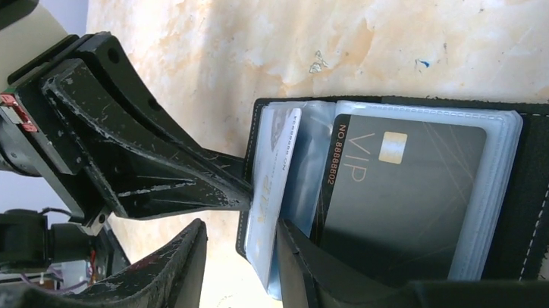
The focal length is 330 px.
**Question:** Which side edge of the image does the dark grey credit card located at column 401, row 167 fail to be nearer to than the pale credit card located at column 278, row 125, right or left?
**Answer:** left

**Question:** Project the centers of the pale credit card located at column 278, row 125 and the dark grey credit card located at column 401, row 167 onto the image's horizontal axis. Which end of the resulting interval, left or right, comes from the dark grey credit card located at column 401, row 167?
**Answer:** right

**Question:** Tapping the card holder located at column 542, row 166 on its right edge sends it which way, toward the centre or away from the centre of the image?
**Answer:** toward the centre

